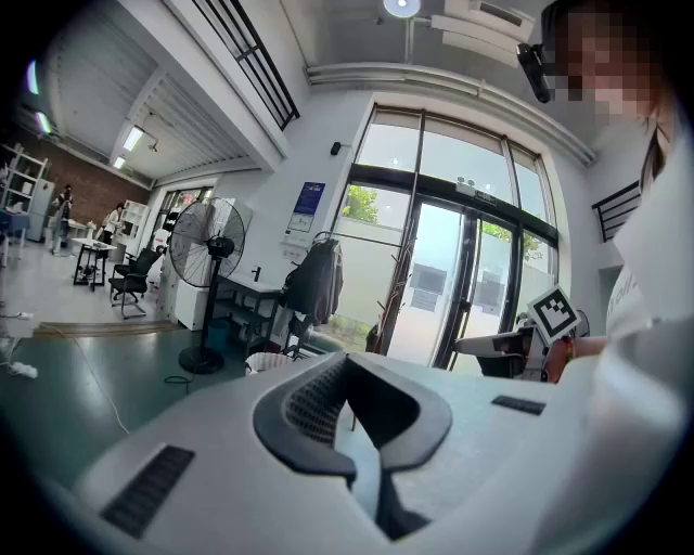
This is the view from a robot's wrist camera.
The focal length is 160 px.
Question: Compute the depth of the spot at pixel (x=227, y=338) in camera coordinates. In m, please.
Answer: 1.389 metres.

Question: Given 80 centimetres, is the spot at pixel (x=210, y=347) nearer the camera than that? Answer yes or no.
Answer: No.

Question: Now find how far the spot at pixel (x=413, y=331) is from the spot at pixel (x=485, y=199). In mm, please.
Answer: 2046 millimetres.

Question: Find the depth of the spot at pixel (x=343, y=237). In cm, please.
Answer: 214.3 centimetres.

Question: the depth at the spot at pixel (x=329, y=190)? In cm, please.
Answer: 186.6 centimetres.

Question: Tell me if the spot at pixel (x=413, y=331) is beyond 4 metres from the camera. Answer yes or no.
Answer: No.

